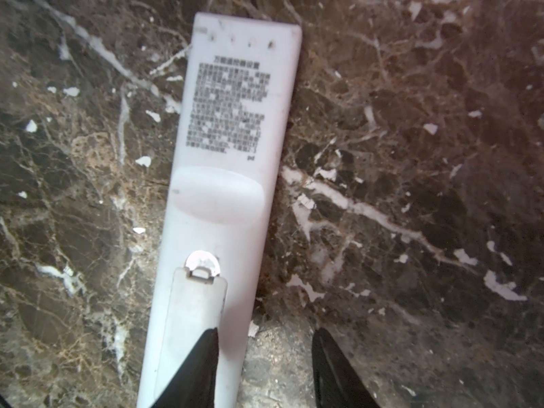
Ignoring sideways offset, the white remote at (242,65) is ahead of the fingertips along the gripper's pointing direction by 0.053 meters.
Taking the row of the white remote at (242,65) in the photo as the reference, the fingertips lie below it.
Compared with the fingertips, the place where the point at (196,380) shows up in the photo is lower.
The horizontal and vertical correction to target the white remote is 0.007 meters left and 0.096 meters up.
